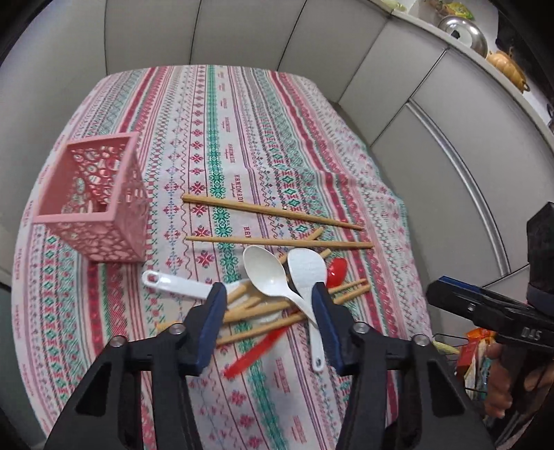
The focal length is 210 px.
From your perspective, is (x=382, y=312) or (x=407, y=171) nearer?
(x=382, y=312)

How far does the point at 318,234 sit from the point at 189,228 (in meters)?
0.149

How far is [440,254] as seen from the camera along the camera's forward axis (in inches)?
22.79

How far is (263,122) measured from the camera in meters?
0.338

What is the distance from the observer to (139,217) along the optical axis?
16.8 centimetres

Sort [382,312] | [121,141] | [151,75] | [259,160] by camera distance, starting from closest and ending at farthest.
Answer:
[121,141] → [382,312] → [259,160] → [151,75]

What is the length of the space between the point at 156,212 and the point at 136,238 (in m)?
0.056

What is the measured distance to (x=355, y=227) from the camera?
11.05 inches

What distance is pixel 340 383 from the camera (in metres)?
0.187

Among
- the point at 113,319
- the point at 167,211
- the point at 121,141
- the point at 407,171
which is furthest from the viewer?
the point at 407,171

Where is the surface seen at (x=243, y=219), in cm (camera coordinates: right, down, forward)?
(-3.1, -1.6, 23.8)

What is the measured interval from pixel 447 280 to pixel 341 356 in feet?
0.372

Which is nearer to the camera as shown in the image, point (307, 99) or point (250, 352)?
point (250, 352)

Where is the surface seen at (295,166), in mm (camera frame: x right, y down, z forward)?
(37, -101, 307)

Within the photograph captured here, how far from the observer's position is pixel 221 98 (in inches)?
13.49

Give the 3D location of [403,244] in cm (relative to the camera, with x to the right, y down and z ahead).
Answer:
(22.0, 1.7, 30.3)

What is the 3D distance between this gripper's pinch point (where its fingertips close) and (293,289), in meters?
0.082

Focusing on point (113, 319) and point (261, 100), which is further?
point (261, 100)

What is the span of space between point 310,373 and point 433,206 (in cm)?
72.8

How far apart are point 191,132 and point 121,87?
26.0 cm

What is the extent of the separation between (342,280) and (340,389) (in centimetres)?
13.3

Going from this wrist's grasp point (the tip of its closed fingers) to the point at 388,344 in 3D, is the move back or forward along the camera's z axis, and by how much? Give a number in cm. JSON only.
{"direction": "back", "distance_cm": 6.4}

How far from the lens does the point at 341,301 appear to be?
0.224 m

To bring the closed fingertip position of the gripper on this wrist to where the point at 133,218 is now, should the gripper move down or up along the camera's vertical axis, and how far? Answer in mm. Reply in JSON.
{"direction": "up", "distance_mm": 47}

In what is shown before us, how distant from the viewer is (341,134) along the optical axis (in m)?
0.394

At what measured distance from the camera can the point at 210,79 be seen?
0.369 metres

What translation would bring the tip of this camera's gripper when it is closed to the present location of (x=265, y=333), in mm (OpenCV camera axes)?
(-5, 63, 62)
